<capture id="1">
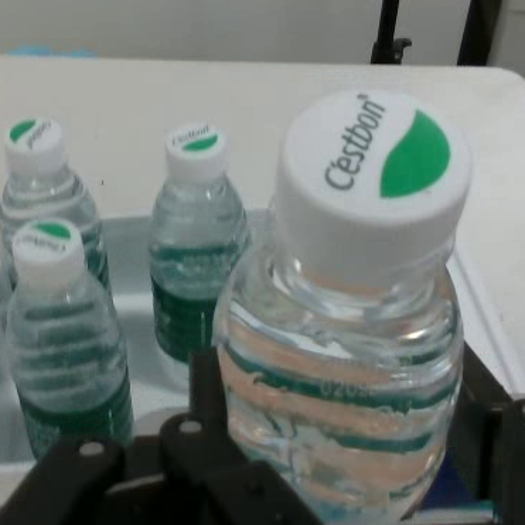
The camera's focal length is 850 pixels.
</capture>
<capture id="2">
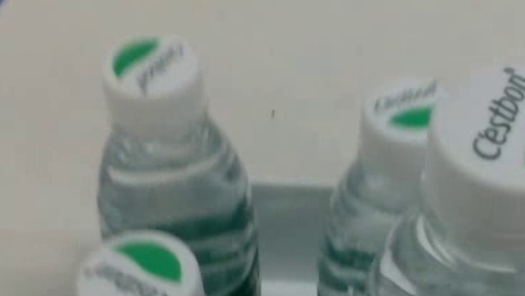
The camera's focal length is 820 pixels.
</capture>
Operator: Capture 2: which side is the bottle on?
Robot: right
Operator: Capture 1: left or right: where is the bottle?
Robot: left
